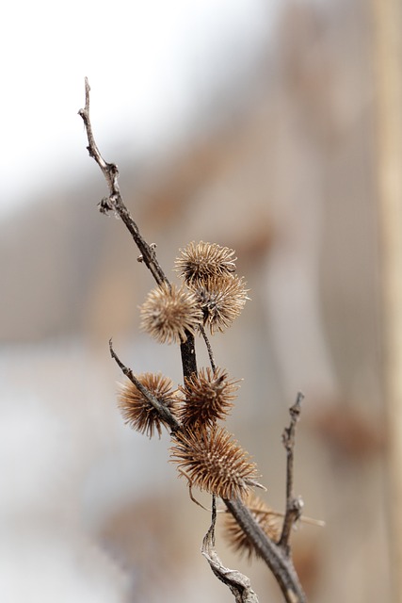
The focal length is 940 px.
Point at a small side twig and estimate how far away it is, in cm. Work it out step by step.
Position in the image: (290, 497)
Opposite edges: (286, 554), (299, 392)
Size in the image = sqrt((299 - 286)^2 + (554 - 392)^2) = 163 px
Real size: about 4.3 cm
Distance = focal length * real size / size in the image = 940 * 4.3 / 163 = 24.8 cm
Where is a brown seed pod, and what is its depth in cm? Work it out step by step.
Position in the image: (214, 462)
Opposite edges: (175, 437), (258, 485)
Size in the image = sqrt((258 - 175)^2 + (485 - 437)^2) = 96 px
Real size: about 2.3 cm
Distance = focal length * real size / size in the image = 940 * 2.3 / 96 = 22.5 cm
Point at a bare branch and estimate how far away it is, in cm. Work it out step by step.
Position in the image: (116, 196)
Opposite edges: (86, 77), (157, 283)
Size in the image = sqrt((157 - 86)^2 + (283 - 77)^2) = 218 px
Real size: about 4.9 cm
Distance = focal length * real size / size in the image = 940 * 4.9 / 218 = 21.1 cm
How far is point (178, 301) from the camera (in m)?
0.211
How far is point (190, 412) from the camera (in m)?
0.223
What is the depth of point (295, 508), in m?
0.247
